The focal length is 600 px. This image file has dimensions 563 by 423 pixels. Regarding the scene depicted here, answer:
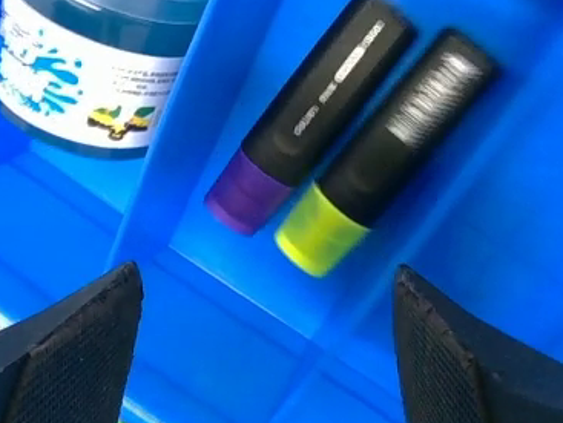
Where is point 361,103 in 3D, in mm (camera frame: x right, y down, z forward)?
(28, -38, 210)

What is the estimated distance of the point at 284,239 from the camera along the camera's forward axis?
23.9cm

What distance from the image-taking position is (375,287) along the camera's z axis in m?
0.240

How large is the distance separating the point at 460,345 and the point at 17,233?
0.671 feet

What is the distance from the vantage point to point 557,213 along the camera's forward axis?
0.213 metres

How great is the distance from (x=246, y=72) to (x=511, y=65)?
95 millimetres

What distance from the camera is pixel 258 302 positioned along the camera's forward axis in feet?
0.904

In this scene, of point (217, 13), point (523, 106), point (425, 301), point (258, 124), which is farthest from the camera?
point (258, 124)

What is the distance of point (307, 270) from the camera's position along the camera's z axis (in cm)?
23.8

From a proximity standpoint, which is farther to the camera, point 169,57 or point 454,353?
point 169,57

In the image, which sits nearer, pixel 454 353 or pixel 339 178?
pixel 454 353

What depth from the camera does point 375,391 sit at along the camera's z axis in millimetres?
269

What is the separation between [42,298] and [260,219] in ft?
0.289

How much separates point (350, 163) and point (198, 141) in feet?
0.190

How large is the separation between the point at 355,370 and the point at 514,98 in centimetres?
14.0

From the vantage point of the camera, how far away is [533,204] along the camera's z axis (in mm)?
214

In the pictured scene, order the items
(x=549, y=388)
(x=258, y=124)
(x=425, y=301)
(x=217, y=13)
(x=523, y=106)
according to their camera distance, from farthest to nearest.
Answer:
(x=258, y=124)
(x=523, y=106)
(x=217, y=13)
(x=425, y=301)
(x=549, y=388)

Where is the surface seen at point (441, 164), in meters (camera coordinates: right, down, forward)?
(0.058, -0.017, 0.216)

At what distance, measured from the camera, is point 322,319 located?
10.54 inches

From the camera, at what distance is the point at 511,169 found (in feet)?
0.696

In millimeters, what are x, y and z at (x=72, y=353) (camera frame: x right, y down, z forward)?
(-36, 24, 103)

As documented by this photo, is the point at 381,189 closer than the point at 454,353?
No

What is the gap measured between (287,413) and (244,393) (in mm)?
19
